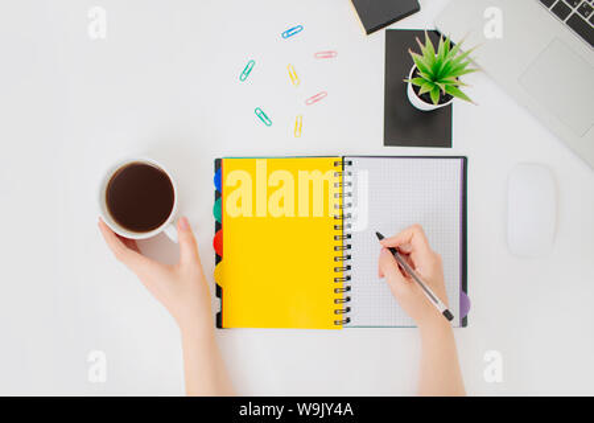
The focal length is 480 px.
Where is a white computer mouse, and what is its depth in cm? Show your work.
Pixel: (531, 210)
Edge pixels: (531, 257), (532, 164)
Size in pixels = √((532 - 531)² + (257 - 164)²) = 93 px
Actual size ≈ 11.0 cm
Distance from the camera = focal length · actual size / size in pixels = 480 · 11.0 / 93 = 56.8 cm
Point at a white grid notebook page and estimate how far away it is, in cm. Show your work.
Pixel: (392, 216)
Edge pixels: (376, 325), (420, 159)
Size in pixels = √((420 - 376)² + (325 - 159)²) = 172 px
Actual size ≈ 21.1 cm
Distance from the camera = focal length · actual size / size in pixels = 480 · 21.1 / 172 = 58.9 cm
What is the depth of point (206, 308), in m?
0.584
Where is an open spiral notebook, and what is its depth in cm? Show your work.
Pixel: (330, 238)
Edge pixels: (217, 257), (465, 214)
Size in pixels = √((465 - 217)² + (257 - 214)²) = 252 px
Actual size ≈ 31.0 cm
Distance from the camera = focal length · actual size / size in pixels = 480 · 31.0 / 252 = 59.0 cm
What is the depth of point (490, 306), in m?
0.595
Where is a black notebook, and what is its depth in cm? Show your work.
Pixel: (397, 99)
Edge pixels: (395, 29), (420, 146)
Size in pixels = √((420 - 395)² + (146 - 29)²) = 120 px
Actual size ≈ 14.5 cm
Distance from the camera = focal length · actual size / size in pixels = 480 · 14.5 / 120 = 58.0 cm
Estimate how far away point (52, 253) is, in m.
0.611
